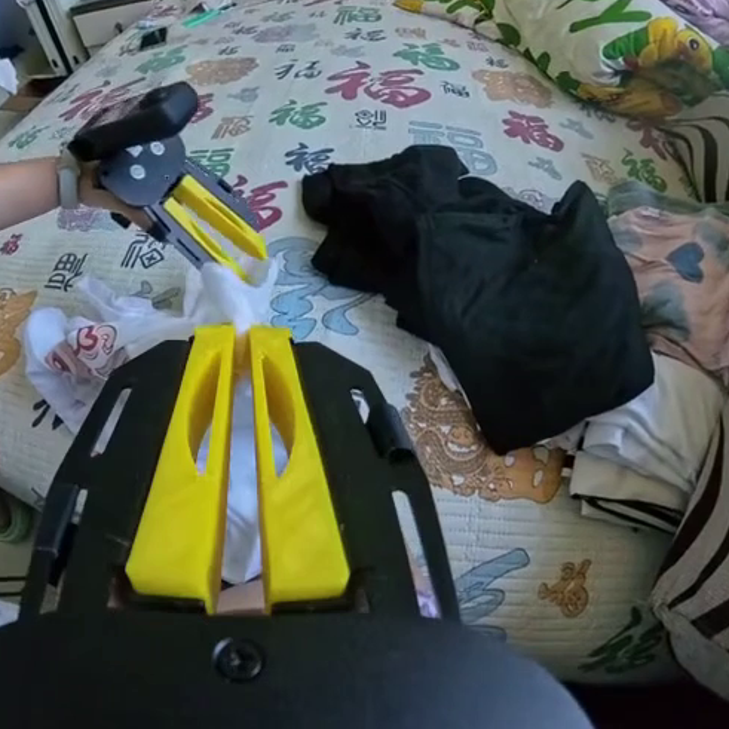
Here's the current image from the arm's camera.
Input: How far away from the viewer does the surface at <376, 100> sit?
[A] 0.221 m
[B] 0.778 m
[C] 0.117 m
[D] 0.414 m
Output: B
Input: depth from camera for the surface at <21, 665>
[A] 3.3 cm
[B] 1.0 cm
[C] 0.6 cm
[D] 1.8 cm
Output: A
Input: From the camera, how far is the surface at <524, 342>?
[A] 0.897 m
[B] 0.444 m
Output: B
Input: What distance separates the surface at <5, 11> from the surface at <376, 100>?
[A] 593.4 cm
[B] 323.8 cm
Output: B
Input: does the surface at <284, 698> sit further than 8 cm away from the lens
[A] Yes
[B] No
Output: B
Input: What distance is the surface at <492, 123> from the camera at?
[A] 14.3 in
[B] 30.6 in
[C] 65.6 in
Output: B
